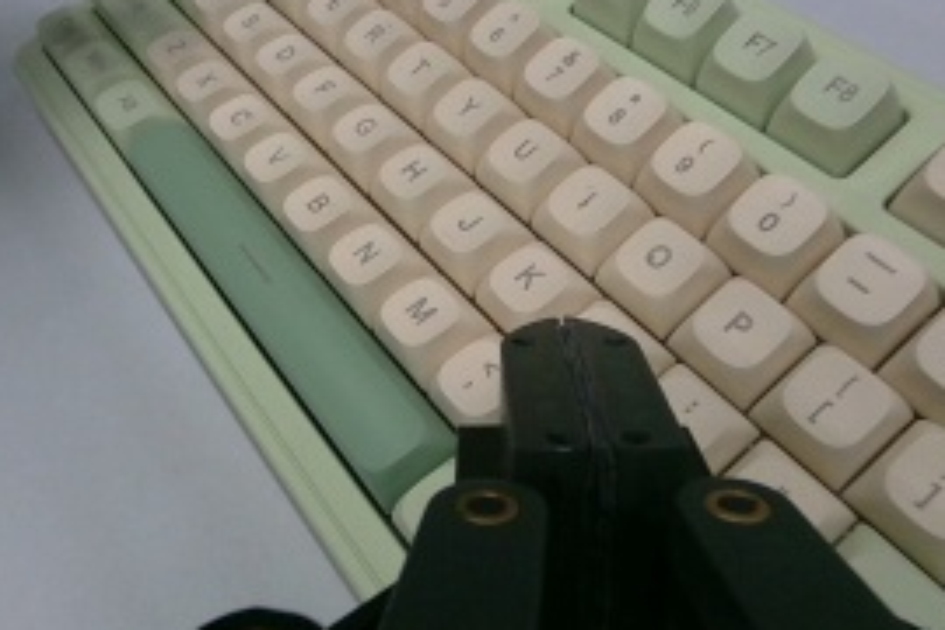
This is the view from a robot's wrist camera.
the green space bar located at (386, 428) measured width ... 0.017 m
